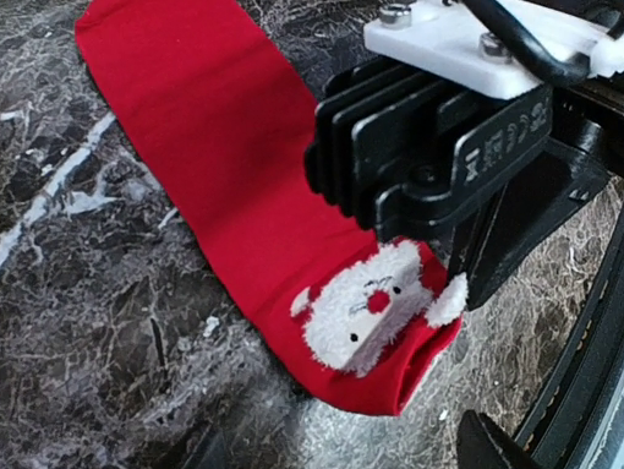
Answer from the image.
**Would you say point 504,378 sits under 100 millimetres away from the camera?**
no

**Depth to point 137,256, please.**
14.5 centimetres

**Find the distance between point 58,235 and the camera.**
13.7 centimetres

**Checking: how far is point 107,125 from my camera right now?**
15.4 centimetres

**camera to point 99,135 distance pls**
15.2 centimetres

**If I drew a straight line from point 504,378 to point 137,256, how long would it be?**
17.2 centimetres

